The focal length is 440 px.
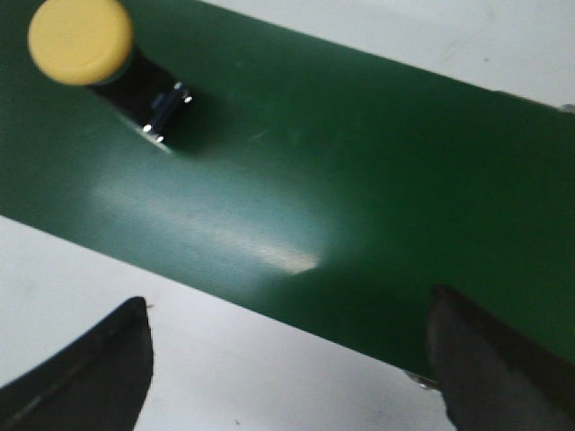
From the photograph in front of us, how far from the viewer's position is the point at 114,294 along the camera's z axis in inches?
11.33

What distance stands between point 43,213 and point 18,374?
12.1 centimetres

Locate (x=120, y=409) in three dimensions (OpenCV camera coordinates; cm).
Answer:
(-3.4, 4.3, 9.3)

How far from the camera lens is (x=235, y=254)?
0.222 metres

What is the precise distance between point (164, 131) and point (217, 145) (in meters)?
0.028

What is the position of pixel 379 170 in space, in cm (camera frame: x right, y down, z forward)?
(4.8, -1.8, 22.6)

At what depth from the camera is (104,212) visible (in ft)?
0.745

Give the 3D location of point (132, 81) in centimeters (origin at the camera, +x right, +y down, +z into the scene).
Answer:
(-6.6, -5.4, 19.4)

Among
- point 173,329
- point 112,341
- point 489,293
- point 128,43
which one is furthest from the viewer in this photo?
point 173,329

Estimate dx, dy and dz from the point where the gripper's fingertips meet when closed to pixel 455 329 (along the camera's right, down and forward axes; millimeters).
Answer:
(34, -5, -19)

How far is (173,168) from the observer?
0.229 meters

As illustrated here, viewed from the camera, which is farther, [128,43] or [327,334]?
[327,334]

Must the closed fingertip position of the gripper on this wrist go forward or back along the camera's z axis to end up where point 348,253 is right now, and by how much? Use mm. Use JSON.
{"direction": "forward", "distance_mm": 104}

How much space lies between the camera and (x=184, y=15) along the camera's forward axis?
0.794ft

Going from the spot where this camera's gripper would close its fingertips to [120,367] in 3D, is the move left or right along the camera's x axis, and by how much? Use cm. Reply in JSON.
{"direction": "left", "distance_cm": 3.7}

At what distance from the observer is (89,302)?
11.28 inches

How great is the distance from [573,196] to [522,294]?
0.056 metres

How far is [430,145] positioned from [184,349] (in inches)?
7.48

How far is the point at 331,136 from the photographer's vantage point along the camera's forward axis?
0.229 m

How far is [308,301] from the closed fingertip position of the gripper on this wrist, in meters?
0.103

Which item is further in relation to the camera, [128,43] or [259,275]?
[259,275]

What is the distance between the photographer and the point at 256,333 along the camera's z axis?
0.277 meters

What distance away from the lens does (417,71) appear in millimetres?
233

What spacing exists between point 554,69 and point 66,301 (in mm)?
355

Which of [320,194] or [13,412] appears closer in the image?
[13,412]

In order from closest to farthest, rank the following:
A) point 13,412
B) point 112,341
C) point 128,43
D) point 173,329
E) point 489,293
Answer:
1. point 13,412
2. point 112,341
3. point 128,43
4. point 489,293
5. point 173,329

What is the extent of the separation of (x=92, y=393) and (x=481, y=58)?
30.8 centimetres
